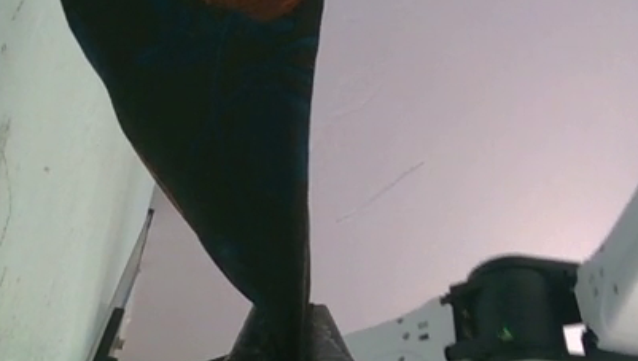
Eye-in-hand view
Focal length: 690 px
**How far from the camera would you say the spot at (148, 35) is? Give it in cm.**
about 12.1 centimeters

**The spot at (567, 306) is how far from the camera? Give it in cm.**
about 46.4 centimeters

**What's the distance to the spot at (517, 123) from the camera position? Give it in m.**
about 0.846 meters

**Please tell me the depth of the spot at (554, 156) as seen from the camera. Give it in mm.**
about 864 millimeters

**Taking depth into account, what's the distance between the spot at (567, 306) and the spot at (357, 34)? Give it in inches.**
about 17.2 inches

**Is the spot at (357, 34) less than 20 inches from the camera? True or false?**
false

